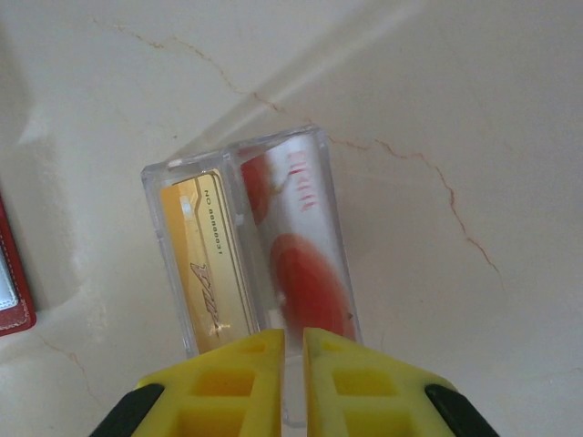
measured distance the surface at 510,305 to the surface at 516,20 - 13.8 cm.
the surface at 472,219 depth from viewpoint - 17.6 cm.
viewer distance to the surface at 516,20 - 16.6 cm.
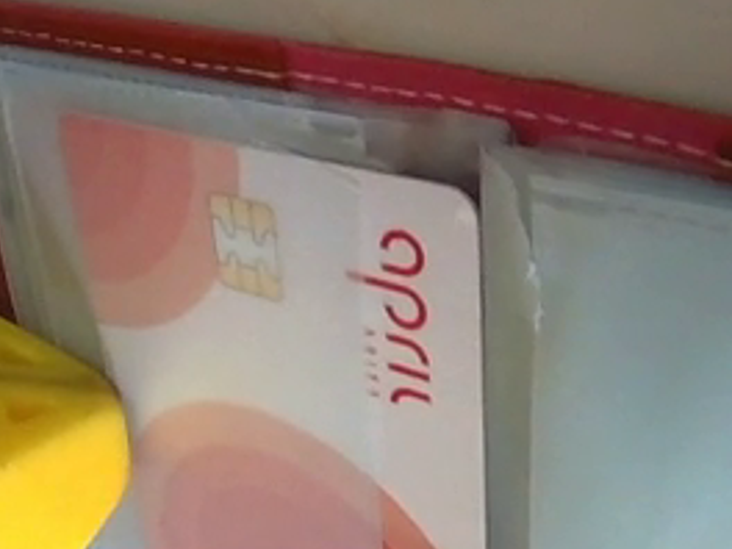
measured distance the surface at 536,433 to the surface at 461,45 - 3.6 cm.
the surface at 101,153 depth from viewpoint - 12.1 cm.
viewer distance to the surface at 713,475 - 9.4 cm.
